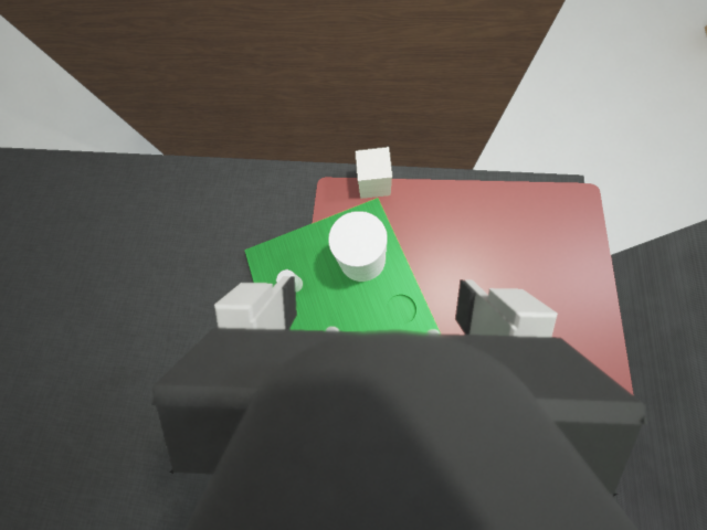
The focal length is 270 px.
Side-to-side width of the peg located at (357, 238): 53 mm
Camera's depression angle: 74 degrees
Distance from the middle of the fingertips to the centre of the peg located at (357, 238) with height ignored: 70 mm
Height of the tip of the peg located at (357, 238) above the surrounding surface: 68 mm
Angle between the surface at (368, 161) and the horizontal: 0 degrees
